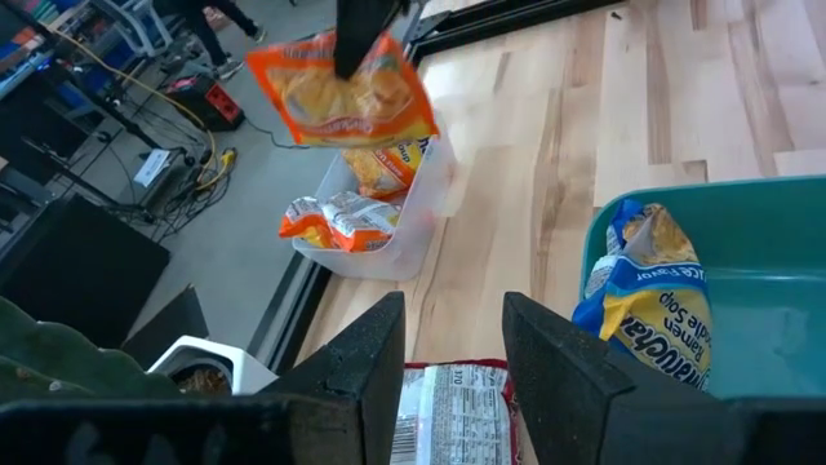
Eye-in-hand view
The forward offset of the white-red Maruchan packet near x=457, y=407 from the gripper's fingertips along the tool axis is 0.13 m.
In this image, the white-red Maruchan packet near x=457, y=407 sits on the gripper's right.
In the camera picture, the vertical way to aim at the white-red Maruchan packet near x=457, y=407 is down.
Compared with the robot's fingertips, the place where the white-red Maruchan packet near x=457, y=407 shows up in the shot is lower.
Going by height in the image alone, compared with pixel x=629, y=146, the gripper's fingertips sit lower.
